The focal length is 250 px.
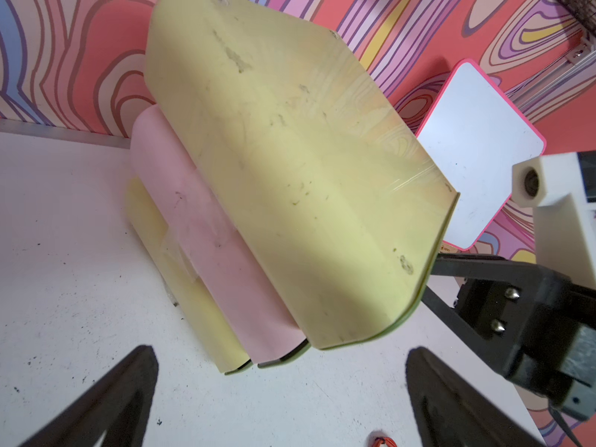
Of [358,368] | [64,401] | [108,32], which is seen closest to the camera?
[64,401]

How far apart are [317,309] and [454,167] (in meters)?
0.496

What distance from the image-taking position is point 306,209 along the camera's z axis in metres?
0.120

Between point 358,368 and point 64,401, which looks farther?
point 358,368

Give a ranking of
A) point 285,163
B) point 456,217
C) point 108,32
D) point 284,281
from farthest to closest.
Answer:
point 456,217, point 108,32, point 284,281, point 285,163

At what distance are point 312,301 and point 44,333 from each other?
9.07 inches

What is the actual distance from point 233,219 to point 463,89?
473 mm

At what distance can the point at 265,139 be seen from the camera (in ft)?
0.396

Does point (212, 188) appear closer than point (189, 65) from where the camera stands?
No

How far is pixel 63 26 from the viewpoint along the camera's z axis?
22.5 centimetres

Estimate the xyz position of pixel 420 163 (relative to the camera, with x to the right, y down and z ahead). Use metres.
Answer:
(0.101, -0.047, 0.212)

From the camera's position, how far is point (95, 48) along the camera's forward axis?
24.8 cm

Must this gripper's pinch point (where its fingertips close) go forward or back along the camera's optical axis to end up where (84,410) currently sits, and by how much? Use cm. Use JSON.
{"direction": "back", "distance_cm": 3.3}

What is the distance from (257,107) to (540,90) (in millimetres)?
752

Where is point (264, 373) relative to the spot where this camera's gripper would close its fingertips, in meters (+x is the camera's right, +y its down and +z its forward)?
(-0.035, 0.111, 0.190)

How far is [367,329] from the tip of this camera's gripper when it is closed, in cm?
4.5

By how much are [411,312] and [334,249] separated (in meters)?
0.044

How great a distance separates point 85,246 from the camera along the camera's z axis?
0.791 feet

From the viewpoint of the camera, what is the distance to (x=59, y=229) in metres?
0.235

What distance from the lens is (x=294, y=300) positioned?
148 mm

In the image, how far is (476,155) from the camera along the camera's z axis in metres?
0.514

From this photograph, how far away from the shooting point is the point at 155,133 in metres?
0.175

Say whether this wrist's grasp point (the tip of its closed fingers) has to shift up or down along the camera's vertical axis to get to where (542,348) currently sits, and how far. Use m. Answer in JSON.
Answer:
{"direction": "down", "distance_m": 0.020}

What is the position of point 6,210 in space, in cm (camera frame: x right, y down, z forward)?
(-27.0, -1.2, 21.9)

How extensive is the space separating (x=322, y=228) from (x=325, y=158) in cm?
3.4

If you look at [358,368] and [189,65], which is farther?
[358,368]

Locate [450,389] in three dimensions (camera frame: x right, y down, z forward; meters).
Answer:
(0.043, 0.044, 0.074)
